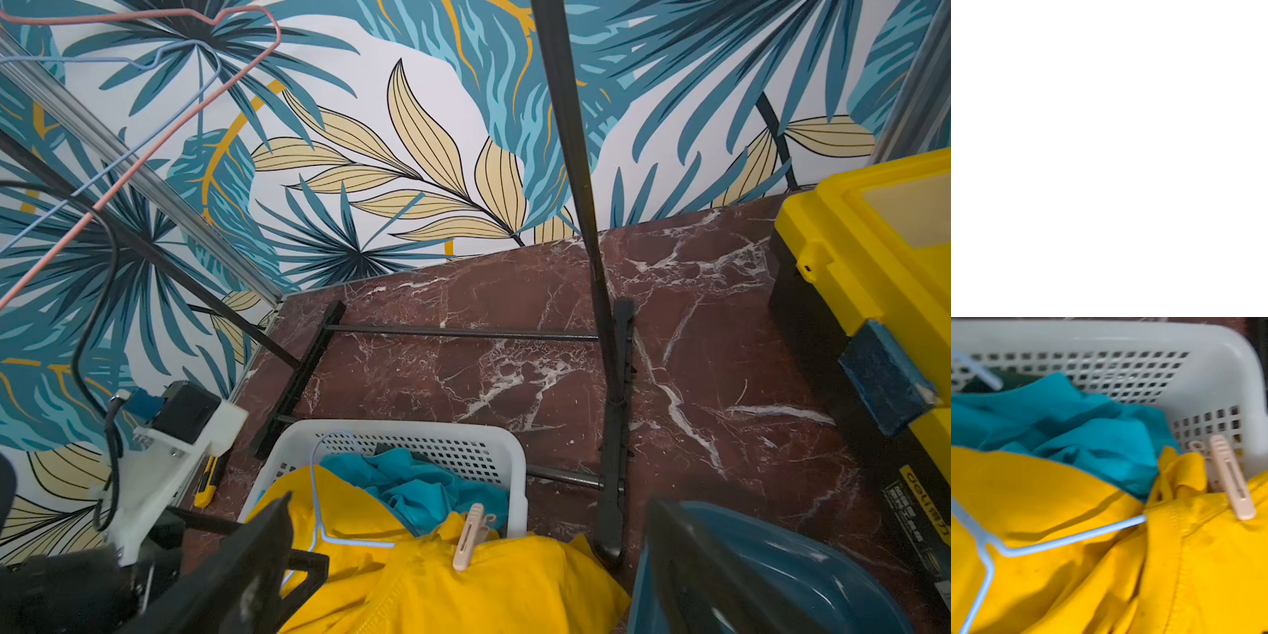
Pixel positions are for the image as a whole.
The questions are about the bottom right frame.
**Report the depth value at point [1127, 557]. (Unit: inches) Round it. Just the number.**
7

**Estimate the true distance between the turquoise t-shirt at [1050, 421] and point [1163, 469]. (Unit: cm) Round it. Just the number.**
9

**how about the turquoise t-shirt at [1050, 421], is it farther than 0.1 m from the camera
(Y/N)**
Y

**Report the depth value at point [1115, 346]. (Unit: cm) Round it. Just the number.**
20

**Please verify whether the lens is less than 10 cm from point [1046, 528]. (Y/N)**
N

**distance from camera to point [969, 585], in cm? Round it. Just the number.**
16

